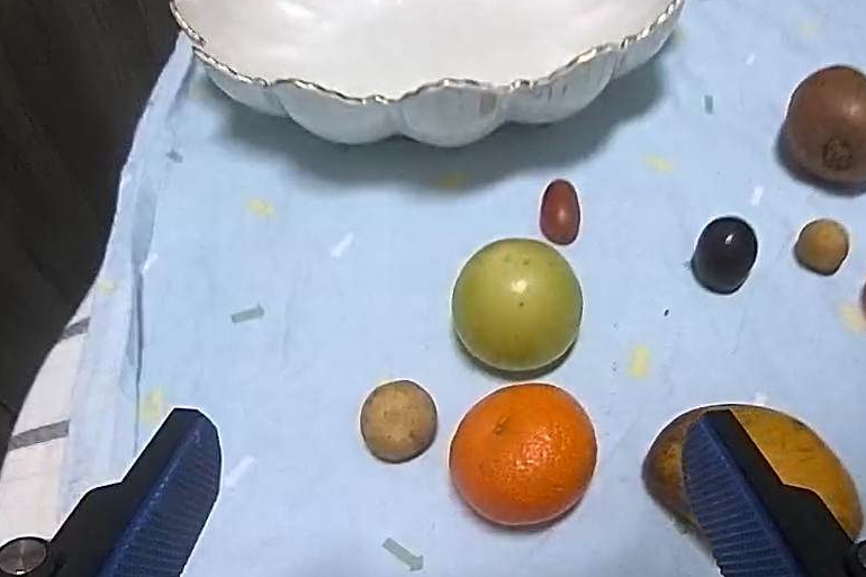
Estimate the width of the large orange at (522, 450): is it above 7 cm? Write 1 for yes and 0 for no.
0
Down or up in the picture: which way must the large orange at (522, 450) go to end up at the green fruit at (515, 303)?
Up
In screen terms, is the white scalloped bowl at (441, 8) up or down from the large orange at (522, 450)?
Up
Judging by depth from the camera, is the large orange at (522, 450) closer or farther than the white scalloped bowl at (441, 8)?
Closer
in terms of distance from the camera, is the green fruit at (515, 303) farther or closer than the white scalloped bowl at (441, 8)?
Closer
